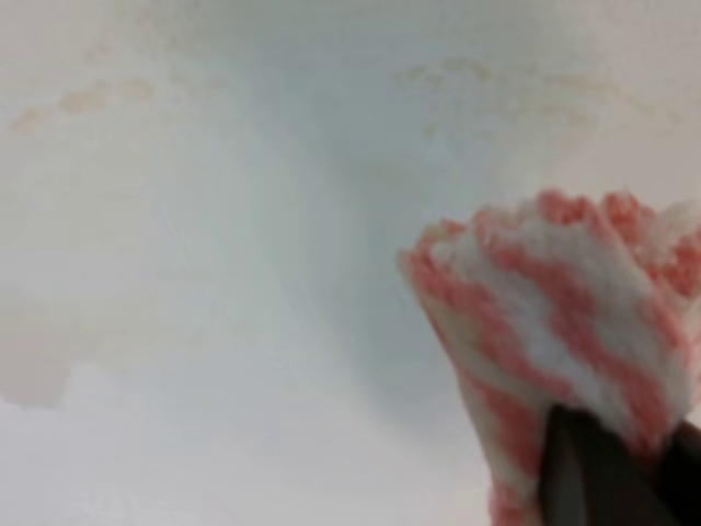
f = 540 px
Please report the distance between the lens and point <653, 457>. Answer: 8.2 centimeters
